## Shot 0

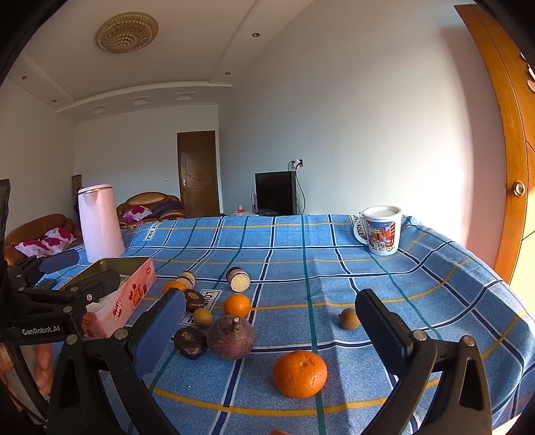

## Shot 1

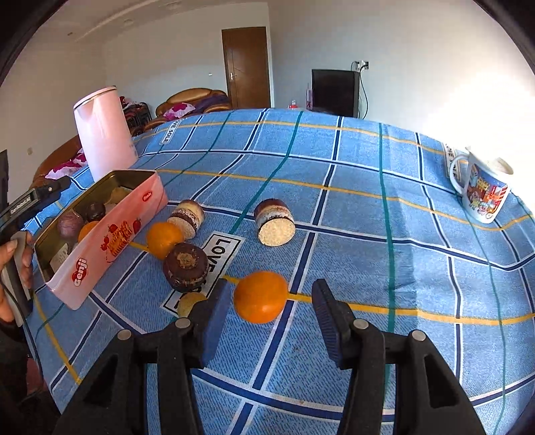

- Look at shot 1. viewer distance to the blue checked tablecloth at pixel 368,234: 0.19 metres.
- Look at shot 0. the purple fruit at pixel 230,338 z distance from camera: 0.17 metres.
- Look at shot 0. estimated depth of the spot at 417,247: 0.36 metres.
